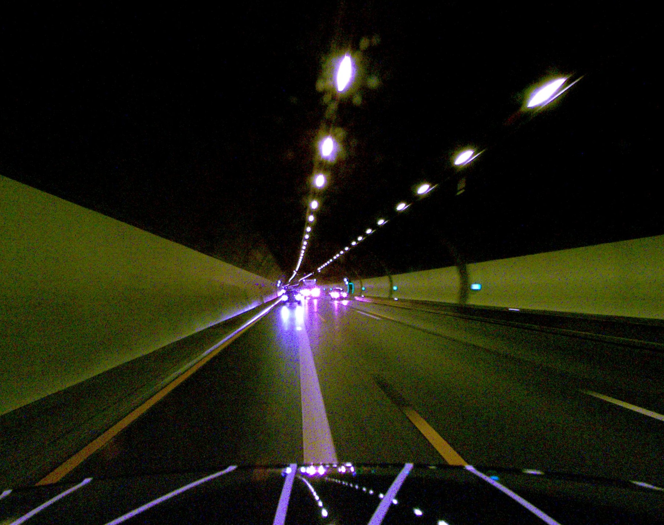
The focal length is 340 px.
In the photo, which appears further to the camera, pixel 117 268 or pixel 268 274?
pixel 268 274

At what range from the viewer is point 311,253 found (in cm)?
6216

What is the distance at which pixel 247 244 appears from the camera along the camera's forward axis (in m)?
20.7

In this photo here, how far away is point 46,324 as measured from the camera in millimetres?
4717

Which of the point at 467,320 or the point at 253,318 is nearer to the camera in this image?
the point at 467,320

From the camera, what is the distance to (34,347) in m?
4.37

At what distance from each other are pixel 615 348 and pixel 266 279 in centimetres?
3689

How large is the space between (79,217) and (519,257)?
69.8 feet

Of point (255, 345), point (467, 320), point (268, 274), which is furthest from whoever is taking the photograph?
point (268, 274)

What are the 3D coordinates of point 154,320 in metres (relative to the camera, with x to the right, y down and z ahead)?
(-4.72, 1.52, 8.43)

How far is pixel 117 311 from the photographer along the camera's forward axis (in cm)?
686

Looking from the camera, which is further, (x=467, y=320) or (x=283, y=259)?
(x=283, y=259)

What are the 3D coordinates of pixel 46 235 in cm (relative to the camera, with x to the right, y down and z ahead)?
(-439, -42, 482)

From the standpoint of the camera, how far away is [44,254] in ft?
15.8

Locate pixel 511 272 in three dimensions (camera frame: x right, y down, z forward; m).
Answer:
(10.46, 0.73, 21.90)

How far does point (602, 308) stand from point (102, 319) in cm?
1838

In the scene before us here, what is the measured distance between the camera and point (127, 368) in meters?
6.50

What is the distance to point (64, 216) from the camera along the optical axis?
5.12 metres

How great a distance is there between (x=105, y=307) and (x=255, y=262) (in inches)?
842

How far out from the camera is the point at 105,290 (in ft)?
21.0

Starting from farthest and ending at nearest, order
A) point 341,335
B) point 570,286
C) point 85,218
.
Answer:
point 570,286 > point 341,335 > point 85,218

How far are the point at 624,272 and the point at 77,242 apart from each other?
18.3m

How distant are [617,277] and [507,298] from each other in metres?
7.16
